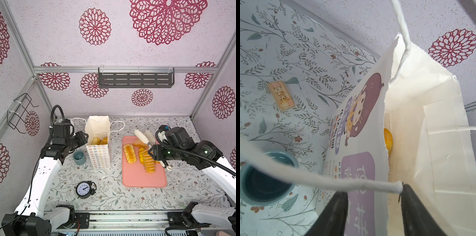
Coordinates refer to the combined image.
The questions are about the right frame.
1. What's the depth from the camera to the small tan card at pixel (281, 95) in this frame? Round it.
The depth of the small tan card at pixel (281, 95) is 29 cm.
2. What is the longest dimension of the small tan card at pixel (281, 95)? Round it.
Based on the photo, the length of the small tan card at pixel (281, 95) is estimated at 6 cm.
